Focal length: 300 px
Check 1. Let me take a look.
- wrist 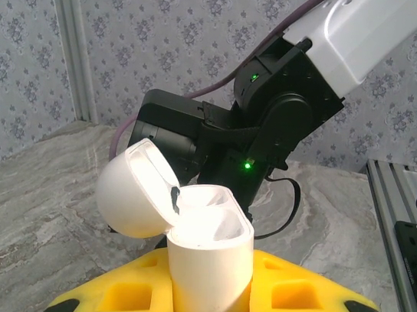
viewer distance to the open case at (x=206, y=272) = 0.066 metres
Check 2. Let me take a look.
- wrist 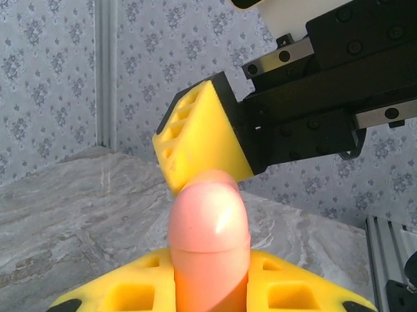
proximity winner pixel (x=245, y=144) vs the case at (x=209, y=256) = The case at (x=209, y=256)
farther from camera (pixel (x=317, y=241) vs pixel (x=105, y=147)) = Pixel (x=105, y=147)
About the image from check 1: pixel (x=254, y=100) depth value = 0.196 metres
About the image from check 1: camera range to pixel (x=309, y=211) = 0.503 metres
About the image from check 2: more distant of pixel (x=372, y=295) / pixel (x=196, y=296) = Pixel (x=372, y=295)
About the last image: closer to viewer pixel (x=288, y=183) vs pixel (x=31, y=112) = Pixel (x=31, y=112)
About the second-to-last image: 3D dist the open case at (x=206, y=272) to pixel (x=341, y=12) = 0.184 metres
